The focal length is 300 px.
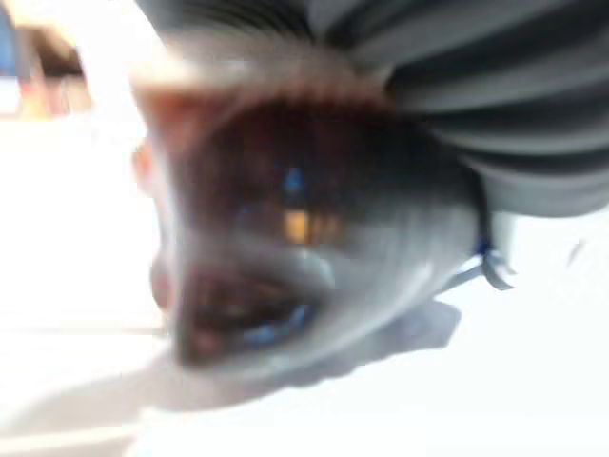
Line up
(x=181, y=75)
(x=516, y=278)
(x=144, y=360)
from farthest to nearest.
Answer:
(x=144, y=360), (x=516, y=278), (x=181, y=75)

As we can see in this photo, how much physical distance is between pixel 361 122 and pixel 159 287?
0.175 feet

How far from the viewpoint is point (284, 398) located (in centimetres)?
13.5

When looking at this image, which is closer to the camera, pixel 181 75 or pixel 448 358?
pixel 181 75

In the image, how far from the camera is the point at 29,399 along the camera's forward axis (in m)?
0.107

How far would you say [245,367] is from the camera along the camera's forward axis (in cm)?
5.9

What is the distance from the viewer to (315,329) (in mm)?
63

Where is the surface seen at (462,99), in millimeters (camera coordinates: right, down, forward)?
(32, -31, 63)

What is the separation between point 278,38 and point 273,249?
0.155ft

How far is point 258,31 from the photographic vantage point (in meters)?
0.066

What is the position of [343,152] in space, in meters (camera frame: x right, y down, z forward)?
(0.006, -0.017, 0.056)

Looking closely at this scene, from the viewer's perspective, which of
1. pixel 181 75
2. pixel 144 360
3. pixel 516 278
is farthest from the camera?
pixel 144 360

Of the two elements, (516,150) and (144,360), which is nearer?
(516,150)

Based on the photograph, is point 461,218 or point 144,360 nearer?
point 461,218

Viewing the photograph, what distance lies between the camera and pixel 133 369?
0.117 metres

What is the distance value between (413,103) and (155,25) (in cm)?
5.8

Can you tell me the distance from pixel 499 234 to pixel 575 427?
3.07 inches

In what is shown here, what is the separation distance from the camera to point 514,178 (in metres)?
0.066

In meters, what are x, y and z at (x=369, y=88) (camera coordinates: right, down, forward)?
(0.014, -0.037, 0.070)

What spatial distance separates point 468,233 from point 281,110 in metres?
0.049

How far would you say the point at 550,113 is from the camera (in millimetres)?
53

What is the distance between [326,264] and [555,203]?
0.049m

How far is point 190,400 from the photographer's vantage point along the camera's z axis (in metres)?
0.103
